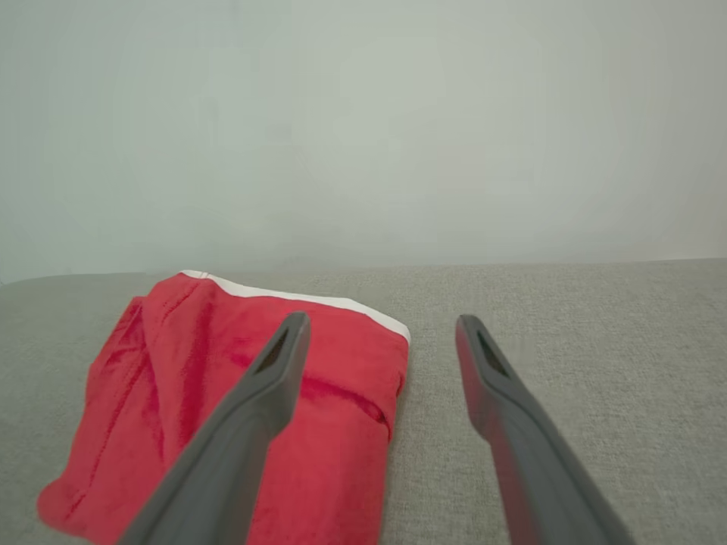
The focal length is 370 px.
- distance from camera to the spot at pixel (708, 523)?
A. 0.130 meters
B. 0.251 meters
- A
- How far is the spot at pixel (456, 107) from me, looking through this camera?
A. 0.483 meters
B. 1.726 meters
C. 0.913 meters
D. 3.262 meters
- A
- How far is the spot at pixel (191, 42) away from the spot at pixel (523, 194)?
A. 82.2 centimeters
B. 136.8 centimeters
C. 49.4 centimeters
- C
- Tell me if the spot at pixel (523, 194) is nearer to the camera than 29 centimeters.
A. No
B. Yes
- A
